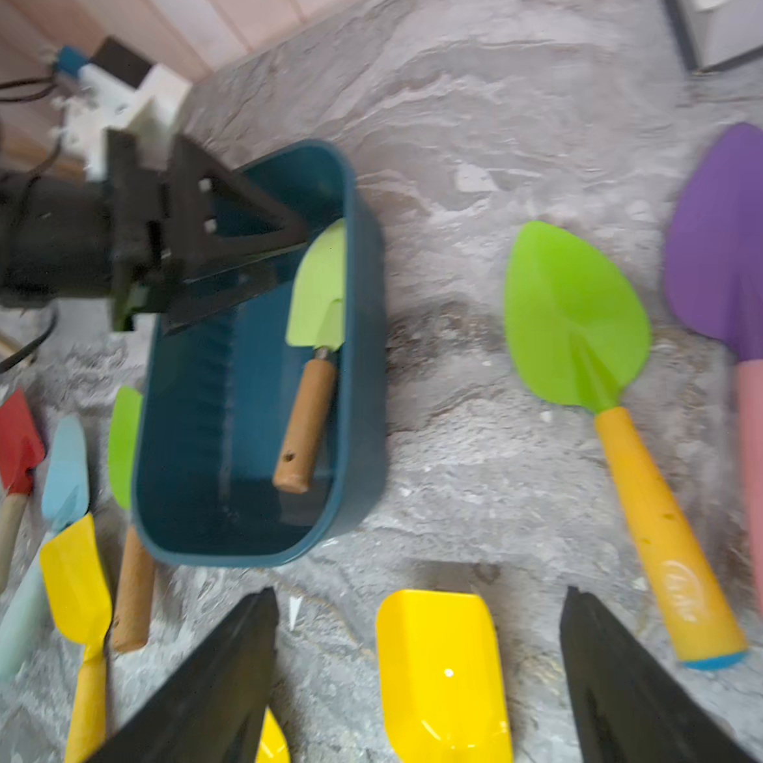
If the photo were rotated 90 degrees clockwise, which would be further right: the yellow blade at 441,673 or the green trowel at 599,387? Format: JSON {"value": "the green trowel"}
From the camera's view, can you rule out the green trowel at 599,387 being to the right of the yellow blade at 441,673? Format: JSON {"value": "no"}
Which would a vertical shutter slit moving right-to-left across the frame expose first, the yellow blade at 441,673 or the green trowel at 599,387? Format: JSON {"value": "the green trowel"}
